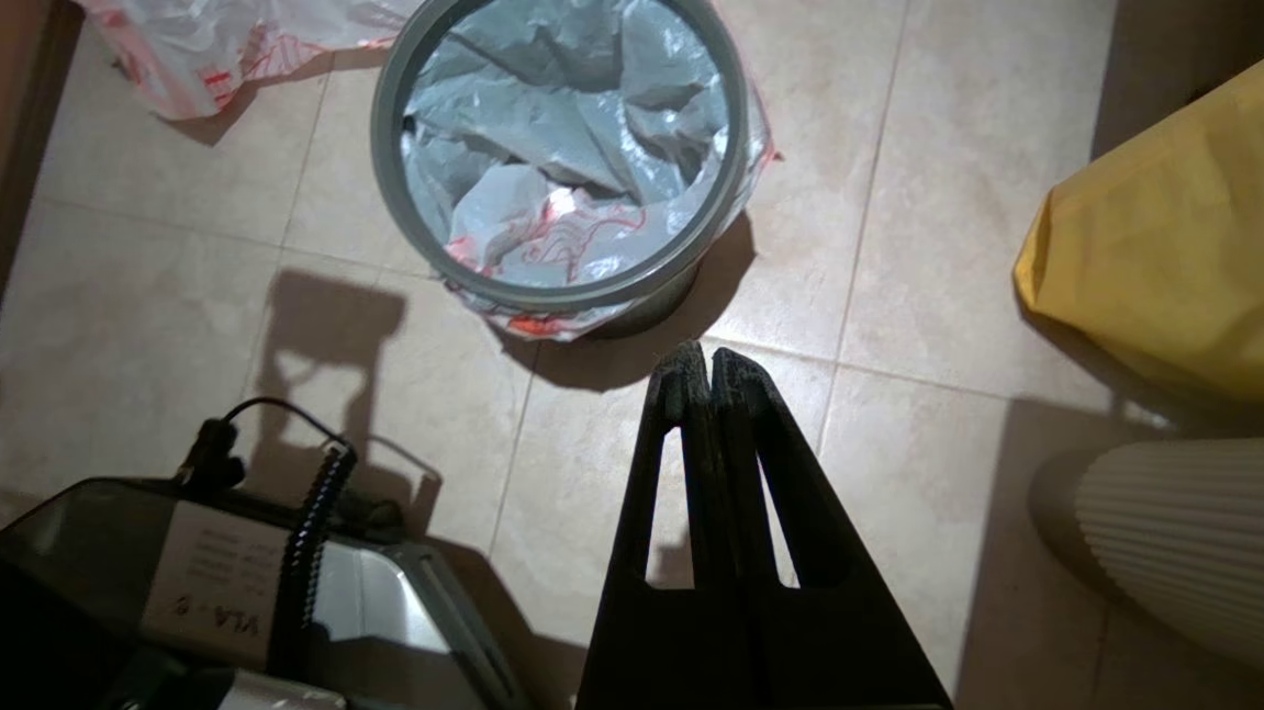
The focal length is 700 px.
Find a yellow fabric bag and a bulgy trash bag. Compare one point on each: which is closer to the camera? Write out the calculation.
Yellow fabric bag: pixel (1185, 259), depth: about 52.8 cm
Bulgy trash bag: pixel (566, 122), depth: about 60.8 cm
Compare the depths: 52.8 < 60.8
Answer: yellow fabric bag
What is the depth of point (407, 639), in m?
0.475
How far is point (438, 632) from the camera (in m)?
0.476
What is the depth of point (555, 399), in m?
0.739
